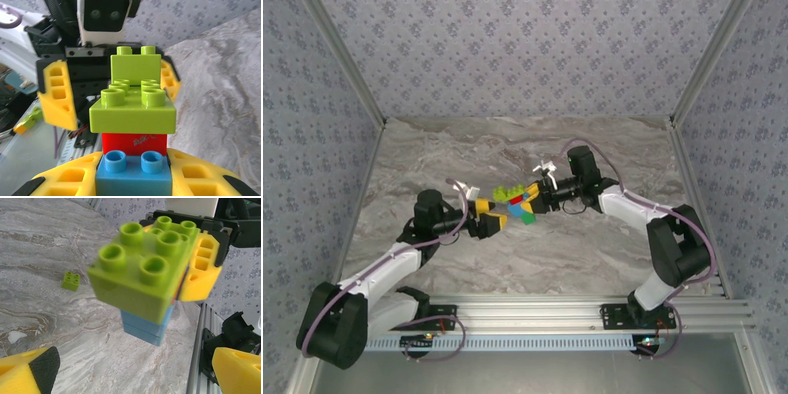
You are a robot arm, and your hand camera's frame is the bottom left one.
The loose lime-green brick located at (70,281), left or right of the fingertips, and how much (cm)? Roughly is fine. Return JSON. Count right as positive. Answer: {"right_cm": -13}
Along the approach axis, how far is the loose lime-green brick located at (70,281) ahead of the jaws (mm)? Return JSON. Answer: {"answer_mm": 240}
